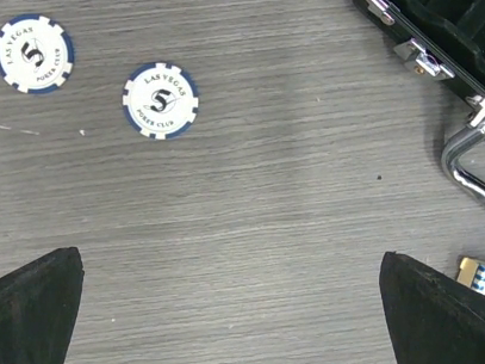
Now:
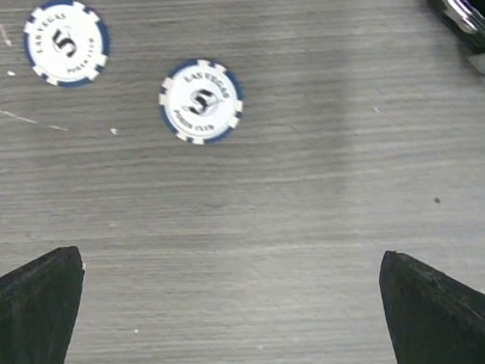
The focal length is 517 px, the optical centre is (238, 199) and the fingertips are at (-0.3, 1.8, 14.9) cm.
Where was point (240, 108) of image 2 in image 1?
[196, 104]
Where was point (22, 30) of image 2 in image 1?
out of view
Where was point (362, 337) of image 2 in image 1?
[324, 309]
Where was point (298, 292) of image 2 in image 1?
[261, 271]
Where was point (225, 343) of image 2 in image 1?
[198, 325]
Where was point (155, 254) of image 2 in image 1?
[127, 245]
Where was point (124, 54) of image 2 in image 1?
[88, 61]
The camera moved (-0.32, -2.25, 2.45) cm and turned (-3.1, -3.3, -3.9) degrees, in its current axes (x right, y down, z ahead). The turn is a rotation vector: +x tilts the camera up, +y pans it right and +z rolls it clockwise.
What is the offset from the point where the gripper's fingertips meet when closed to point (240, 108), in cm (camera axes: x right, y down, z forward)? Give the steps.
Match in image 1: (196, 104)
Lens distortion: small
Corrected for the turn = (196, 104) rotated by (3.1, 3.3, 3.9) degrees = (233, 73)
Parallax in y = 73 - 108 = -35 px
Pixels from centre = 73 - 199 = -126 px
Depth = (focal length * move down - pixels from centre * move ahead) / parallax = (517 * (-2.25) - (-126) * 2.45) / (-35) = (-1163.25 - (-308.7)) / (-35) = -854.55 / (-35) = 24.4 cm
Right of the camera = (x - centre x) * depth / focal length = (240 - 238) * 24.4 / 517 = 0.1 cm
Down from the camera = (y - centre y) * depth / focal length = (108 - 199) * 24.4 / 517 = -4.3 cm
Offset = (right, down, depth) - fingertips = (0.1, -4.3, 24.4) - (-0.3, 1.8, 14.9) = (0.4, -6.1, 9.5) cm
Between the fingers? no
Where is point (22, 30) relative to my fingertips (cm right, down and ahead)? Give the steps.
Match in image 1: out of view, so can't triangulate
Depth by eye ≈ 24.3 cm
Right of the camera ≈ -10.3 cm
Down from the camera ≈ -8.0 cm
Offset = (right, down, depth) - fingertips = (-10.3, -8.0, 24.3) - (-0.3, 1.8, 14.9) = (-10.0, -9.8, 9.4) cm
Between the fingers? no
